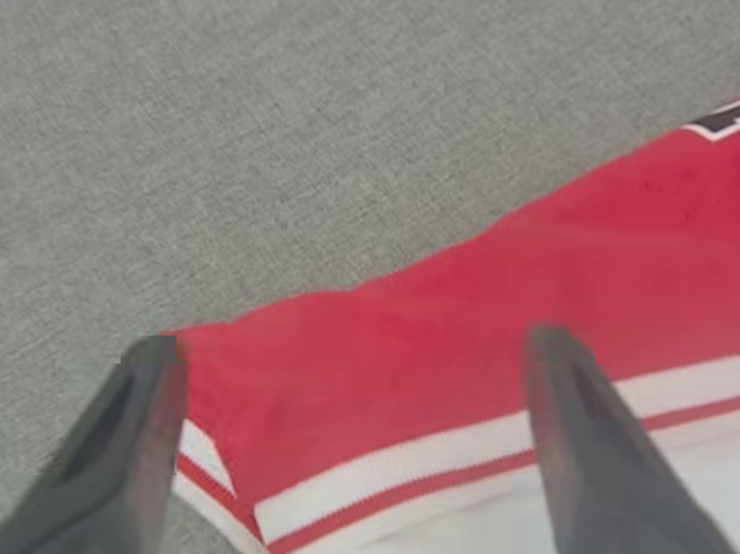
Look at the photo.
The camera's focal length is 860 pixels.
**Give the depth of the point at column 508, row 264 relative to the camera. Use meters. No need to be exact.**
0.22 m

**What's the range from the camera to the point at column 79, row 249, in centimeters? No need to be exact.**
25 cm

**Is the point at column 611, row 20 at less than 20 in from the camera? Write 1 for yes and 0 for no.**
1

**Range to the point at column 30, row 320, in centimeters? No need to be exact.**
24 cm

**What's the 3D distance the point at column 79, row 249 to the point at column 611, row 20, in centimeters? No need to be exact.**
17 cm

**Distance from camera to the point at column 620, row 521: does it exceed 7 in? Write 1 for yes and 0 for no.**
0

